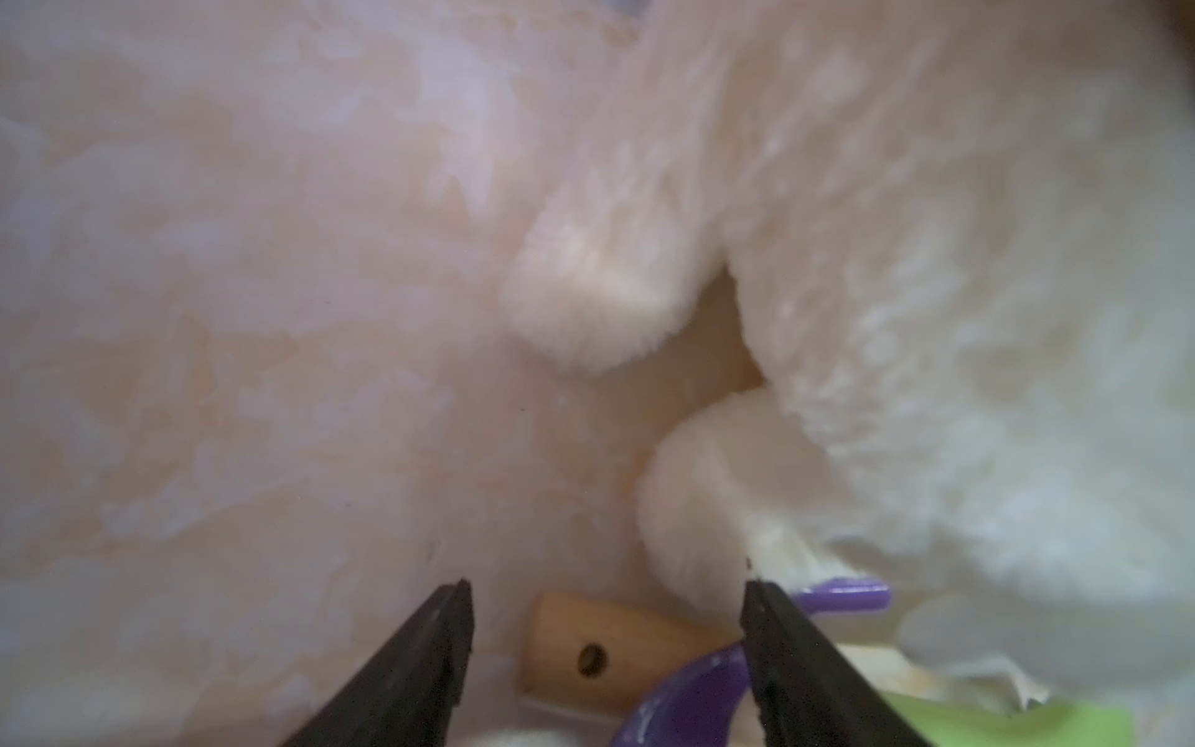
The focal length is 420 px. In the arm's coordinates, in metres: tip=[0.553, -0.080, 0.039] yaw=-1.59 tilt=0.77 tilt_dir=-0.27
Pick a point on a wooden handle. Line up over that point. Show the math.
Wooden handle: at (599, 655)
Spot straight below the gripper: (592, 593)
Offset right in the image ≈ 0.001 m
Offset up in the image ≈ -0.012 m
Image right, in the arm's axes = (cos(yaw), sin(yaw)) = (cos(-1.59), sin(-1.59)) = (-0.019, -1.000)
Image up, in the arm's axes = (-sin(yaw), cos(yaw)) = (1.000, -0.019)
Move = offset right × image right + offset up × image up = 0.001 × (-0.019, -1.000) + (-0.012) × (1.000, -0.019) = (-0.012, -0.001) m
New position = tip + move = (0.553, -0.080) + (-0.012, -0.001) = (0.541, -0.081) m
Distance to move = √((-0.012)² + (-0.001)²) = 0.012 m
Lined up before moving (within 0.02 m)? 0.012 < 0.02, so yes
